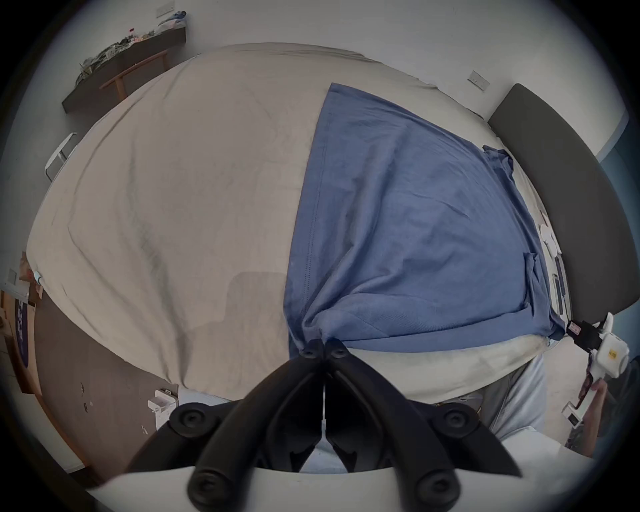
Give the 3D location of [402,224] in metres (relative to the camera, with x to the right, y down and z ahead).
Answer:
(0.097, -0.038, 0.208)

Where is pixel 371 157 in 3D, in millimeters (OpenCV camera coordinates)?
(73, -142, 241)

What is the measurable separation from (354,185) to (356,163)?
4.2cm

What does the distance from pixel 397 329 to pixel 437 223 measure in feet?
0.508

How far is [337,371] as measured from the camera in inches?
2.93

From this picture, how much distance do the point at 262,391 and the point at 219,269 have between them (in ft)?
0.468

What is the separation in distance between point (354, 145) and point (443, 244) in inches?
7.28

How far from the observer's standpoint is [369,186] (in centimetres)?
21.7

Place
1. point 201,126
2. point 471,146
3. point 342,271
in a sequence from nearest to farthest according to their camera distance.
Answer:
point 342,271 < point 201,126 < point 471,146

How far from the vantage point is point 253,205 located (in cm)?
19.2

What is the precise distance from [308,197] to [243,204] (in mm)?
72

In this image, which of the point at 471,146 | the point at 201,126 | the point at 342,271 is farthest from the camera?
the point at 471,146

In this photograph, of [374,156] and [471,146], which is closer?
[374,156]

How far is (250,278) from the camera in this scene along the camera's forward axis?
6.84 inches

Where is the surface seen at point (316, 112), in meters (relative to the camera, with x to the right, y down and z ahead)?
(-0.007, -0.262, 0.279)

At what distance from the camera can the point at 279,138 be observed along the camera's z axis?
0.765 ft

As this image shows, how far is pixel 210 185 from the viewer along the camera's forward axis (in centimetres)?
18.8

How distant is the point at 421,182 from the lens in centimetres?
25.0

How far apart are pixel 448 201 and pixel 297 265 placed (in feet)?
0.820

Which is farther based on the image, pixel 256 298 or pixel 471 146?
pixel 471 146

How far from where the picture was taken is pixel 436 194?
244 mm

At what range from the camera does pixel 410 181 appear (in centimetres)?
24.5

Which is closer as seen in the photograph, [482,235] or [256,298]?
[256,298]
